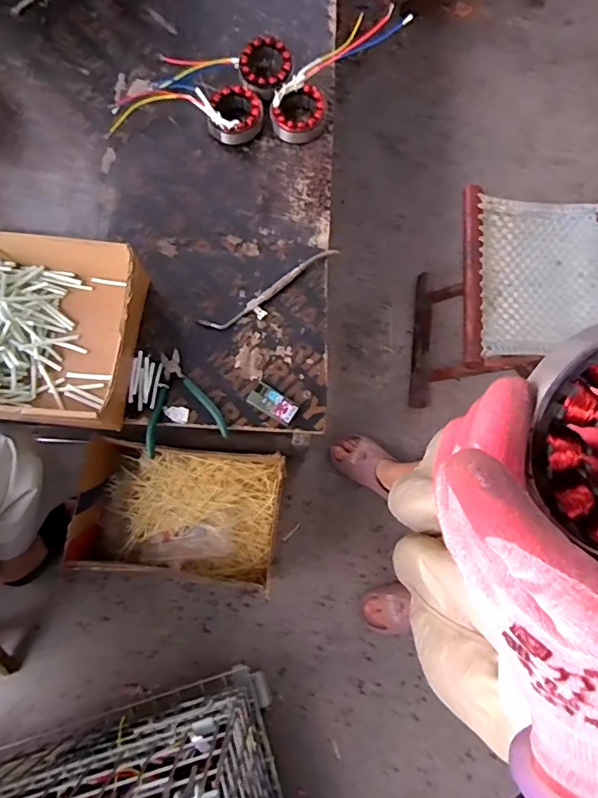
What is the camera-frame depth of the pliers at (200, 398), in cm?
70.7
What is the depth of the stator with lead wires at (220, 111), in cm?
81.1
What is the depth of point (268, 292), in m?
0.741
